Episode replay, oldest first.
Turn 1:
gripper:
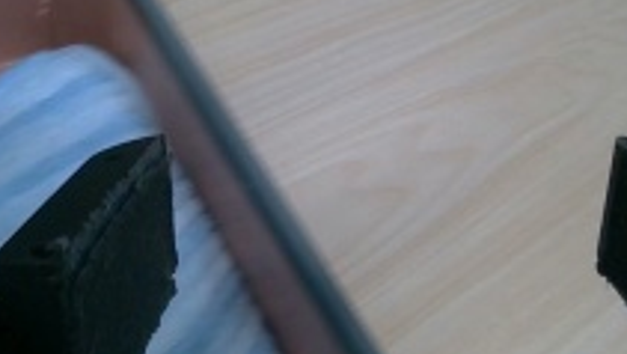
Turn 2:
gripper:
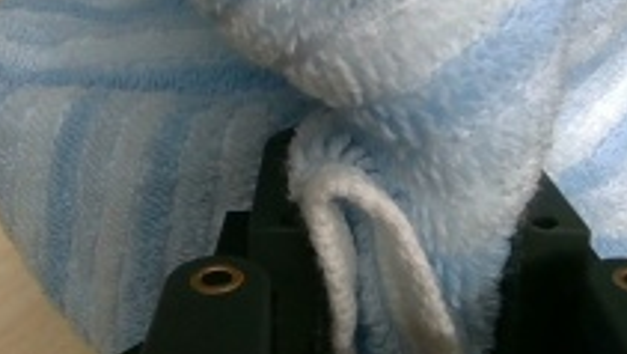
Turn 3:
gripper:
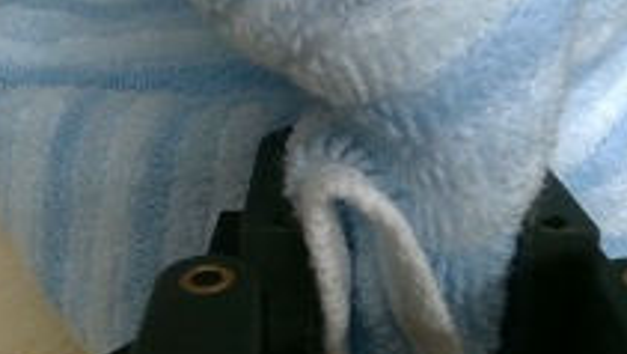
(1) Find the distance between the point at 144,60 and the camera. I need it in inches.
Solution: 4.3 inches
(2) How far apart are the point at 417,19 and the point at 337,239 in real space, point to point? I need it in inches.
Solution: 1.1 inches
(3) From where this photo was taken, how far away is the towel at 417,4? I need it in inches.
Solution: 2.8 inches
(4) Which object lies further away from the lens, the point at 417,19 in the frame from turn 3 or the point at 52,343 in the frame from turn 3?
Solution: the point at 52,343 in the frame from turn 3
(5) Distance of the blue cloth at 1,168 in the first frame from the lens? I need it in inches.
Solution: 7.9 inches
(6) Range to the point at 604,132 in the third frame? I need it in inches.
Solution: 4.3 inches
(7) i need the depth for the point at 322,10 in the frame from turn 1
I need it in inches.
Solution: 12.5 inches
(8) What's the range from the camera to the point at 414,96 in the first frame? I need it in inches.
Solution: 12.0 inches
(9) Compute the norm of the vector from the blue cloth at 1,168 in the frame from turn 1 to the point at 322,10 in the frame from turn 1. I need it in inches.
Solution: 6.8 inches
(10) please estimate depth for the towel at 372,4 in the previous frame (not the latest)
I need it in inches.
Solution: 2.8 inches
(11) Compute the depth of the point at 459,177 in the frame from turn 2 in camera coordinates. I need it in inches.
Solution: 3.0 inches
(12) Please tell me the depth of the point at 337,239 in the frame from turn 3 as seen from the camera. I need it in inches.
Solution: 3.2 inches
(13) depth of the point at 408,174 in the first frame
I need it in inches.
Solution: 11.2 inches
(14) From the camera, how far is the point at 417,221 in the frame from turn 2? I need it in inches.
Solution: 3.1 inches
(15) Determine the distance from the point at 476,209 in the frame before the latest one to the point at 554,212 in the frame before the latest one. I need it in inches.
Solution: 0.5 inches
